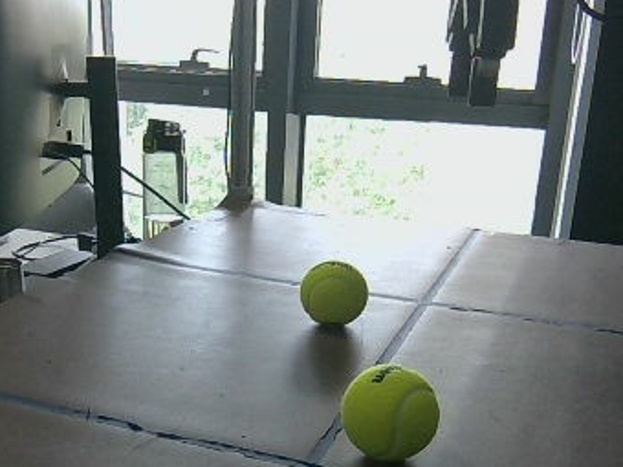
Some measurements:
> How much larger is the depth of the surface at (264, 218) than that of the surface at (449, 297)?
34.9 centimeters
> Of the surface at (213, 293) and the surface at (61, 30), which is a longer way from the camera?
the surface at (61, 30)
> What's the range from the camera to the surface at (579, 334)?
87.2 centimeters
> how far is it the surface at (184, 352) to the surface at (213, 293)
18.0 centimeters
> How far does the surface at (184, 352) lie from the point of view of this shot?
76.2 centimeters
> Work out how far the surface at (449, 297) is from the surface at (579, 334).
15.6 centimeters
